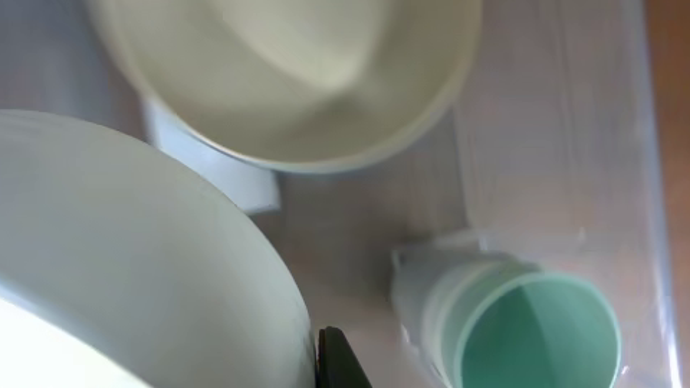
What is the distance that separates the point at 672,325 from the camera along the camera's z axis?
1.292ft

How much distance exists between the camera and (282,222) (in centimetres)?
31.9

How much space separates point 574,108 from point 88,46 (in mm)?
351

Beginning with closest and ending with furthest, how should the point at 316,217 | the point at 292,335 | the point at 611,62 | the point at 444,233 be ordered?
the point at 292,335, the point at 316,217, the point at 444,233, the point at 611,62

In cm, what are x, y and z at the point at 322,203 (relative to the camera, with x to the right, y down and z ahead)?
(-1.6, 0.6, 32.5)

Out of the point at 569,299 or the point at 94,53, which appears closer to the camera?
the point at 569,299

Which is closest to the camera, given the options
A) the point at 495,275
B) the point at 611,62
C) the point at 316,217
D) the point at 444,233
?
the point at 495,275

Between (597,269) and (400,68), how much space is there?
227 mm

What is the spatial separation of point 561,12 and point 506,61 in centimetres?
6.0

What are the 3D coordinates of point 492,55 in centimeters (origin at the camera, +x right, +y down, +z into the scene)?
(10.8, -10.3, 35.0)

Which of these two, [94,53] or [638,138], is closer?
[94,53]

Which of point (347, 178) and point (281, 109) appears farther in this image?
point (347, 178)

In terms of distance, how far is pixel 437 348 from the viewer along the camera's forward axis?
230 millimetres

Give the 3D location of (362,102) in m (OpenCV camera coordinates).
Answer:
(0.011, -0.058, 0.298)

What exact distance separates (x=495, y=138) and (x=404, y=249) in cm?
10.7

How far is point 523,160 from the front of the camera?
35.9 cm

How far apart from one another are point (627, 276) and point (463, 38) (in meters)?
0.245

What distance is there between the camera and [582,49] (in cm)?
36.7

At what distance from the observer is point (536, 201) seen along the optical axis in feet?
1.189

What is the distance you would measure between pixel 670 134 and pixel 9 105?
484mm

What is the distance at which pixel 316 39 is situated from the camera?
29.6 cm

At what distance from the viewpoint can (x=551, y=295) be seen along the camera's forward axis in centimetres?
23.9

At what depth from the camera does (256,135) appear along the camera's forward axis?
0.877 feet
